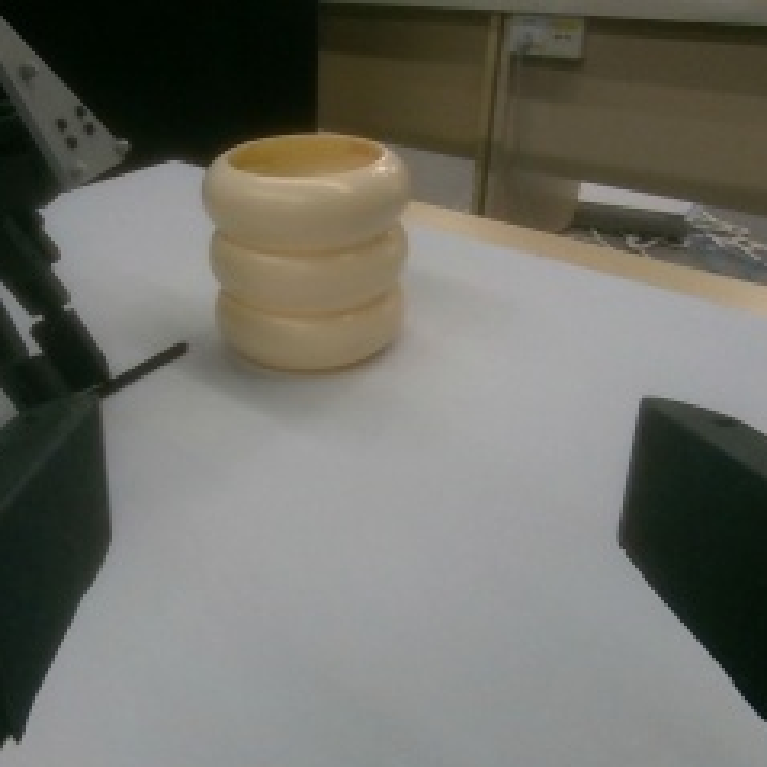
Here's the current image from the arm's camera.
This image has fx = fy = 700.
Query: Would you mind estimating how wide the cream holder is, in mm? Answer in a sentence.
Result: The real-world width of the cream holder is close to 94 millimeters.
